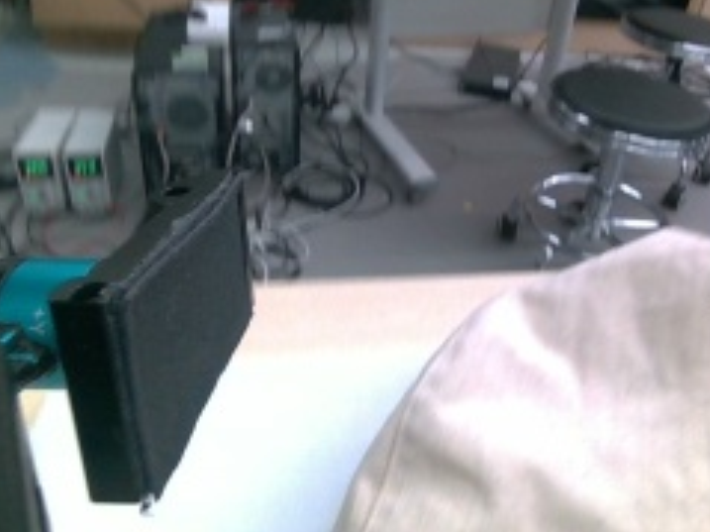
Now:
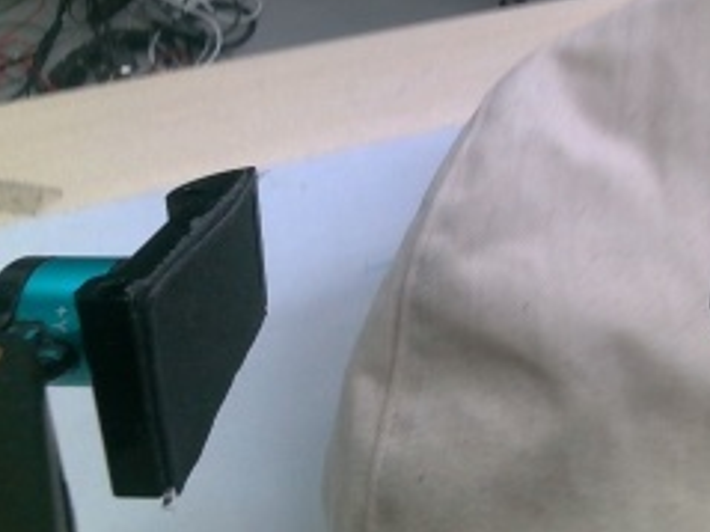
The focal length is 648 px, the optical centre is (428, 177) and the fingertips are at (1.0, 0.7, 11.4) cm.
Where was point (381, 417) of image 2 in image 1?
[372, 506]
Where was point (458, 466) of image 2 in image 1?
out of view
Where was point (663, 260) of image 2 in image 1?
[577, 432]
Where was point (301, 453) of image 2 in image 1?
out of view
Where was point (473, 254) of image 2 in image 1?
[448, 403]
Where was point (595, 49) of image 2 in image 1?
[545, 292]
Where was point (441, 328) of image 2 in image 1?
[421, 448]
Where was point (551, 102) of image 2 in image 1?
[512, 322]
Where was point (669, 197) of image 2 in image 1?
[586, 394]
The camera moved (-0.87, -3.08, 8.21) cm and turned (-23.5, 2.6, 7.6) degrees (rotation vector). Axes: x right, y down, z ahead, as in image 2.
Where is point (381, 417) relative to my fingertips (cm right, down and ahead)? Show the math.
Same point in image 1: (372, 506)
Lens distortion: small
With the camera's turn undone = (372, 506) rotated by (23.5, -2.6, -7.6) degrees = (373, 223)
Parallax in y = 223 - 417 = -194 px
Pixels from centre = 223 - 177 = 46 px
Depth = (focal length * move down - pixels from centre * move ahead) / parallax = (648 * (-3.08) - 46 * 8.21) / (-194) = (-1995.84 - 377.66) / (-194) = -2373.5 / (-194) = 12.2 cm
Right of the camera = (x - centre x) * depth / focal length = (381 - 428) * 12.2 / 648 = -0.9 cm
Down from the camera = (y - centre y) * depth / focal length = (417 - 177) * 12.2 / 648 = 4.5 cm
From the fingertips = (right, down, depth) - fingertips = (-0.9, 4.5, 12.2) - (1.0, 0.7, 11.4) = (-1.9, 3.8, 0.8) cm
Between the fingers? no
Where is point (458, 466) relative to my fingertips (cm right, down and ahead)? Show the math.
Same point in image 1: out of view, so can't triangulate
Estimated depth: about 11.5 cm
Right of the camera = (x - centre x) * depth / focal length = (458 - 428) * 11.5 / 648 = 0.5 cm
Down from the camera = (y - centre y) * depth / focal length = (466 - 177) * 11.5 / 648 = 5.1 cm
From the fingertips = (right, down, depth) - fingertips = (0.5, 5.1, 11.5) - (1.0, 0.7, 11.4) = (-0.5, 4.4, 0.1) cm
Between the fingers? no
